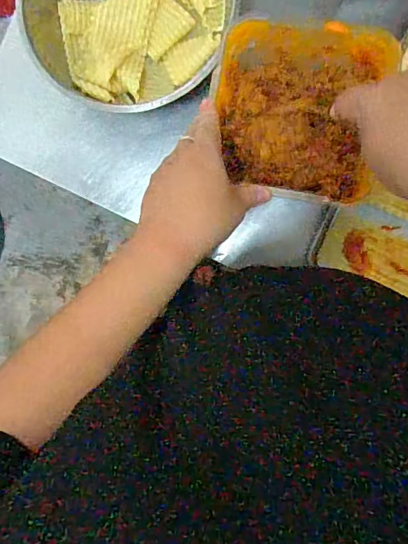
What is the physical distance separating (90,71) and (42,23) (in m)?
0.09

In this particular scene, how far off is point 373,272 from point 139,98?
38.3cm

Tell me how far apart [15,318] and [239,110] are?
1.11 meters

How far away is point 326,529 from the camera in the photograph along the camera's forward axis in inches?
13.34

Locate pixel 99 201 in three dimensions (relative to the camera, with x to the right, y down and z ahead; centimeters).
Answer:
(-15.0, -10.2, 65.3)

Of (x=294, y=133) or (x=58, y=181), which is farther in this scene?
(x=58, y=181)

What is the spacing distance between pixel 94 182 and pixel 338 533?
50.3 cm

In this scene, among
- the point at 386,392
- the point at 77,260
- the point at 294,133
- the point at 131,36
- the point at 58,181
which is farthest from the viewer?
the point at 77,260

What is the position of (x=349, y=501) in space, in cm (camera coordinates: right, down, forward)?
(10.3, 16.3, 34.2)

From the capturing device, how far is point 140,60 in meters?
0.59

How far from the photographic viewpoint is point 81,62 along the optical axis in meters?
0.59

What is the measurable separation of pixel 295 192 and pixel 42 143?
1.237 feet

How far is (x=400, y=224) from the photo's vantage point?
0.61m

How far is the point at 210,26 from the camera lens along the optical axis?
22.86 inches

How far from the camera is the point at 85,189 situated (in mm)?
651

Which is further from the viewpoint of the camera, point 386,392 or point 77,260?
point 77,260

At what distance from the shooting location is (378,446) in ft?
1.14

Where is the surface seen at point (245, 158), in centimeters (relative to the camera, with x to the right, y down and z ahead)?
(4.4, -12.2, 49.1)

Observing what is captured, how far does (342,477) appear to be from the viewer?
1.141ft

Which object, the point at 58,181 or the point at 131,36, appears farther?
the point at 58,181

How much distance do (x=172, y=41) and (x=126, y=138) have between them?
0.14m

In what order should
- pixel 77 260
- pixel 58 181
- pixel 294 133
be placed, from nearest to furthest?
pixel 294 133 → pixel 58 181 → pixel 77 260

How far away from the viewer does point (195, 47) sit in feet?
1.92
